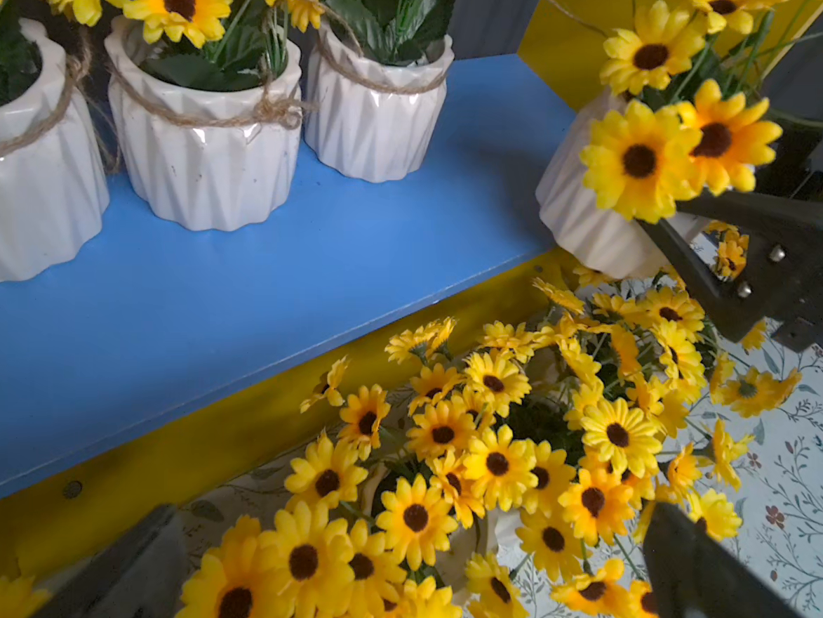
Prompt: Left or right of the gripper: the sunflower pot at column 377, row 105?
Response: Left

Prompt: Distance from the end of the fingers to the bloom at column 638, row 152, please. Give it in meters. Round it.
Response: 0.16 meters

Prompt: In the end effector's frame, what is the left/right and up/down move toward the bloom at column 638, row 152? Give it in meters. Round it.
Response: Right by 0.09 meters, then up by 0.04 meters

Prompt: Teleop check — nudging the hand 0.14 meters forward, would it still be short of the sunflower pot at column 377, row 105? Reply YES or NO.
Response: YES

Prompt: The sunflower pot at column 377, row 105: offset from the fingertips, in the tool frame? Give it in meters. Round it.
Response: Left by 0.02 meters, then up by 0.04 meters, then forward by 0.22 meters

